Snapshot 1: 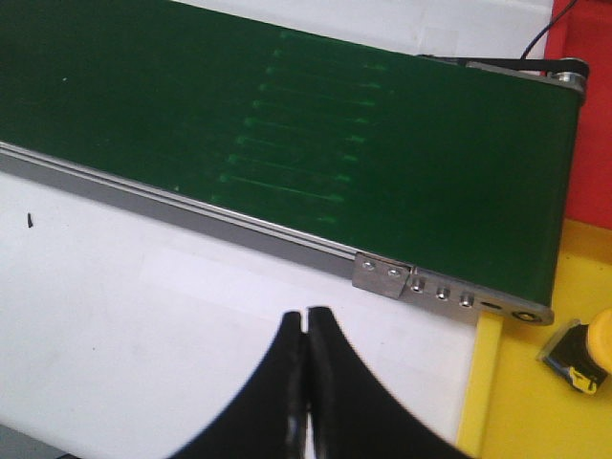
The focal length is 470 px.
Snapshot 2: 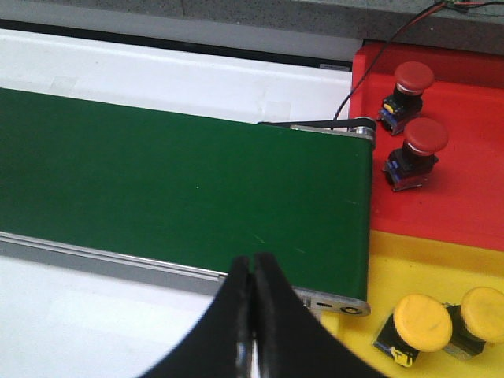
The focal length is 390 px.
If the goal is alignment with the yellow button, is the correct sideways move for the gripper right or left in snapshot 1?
right
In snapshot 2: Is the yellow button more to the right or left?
right
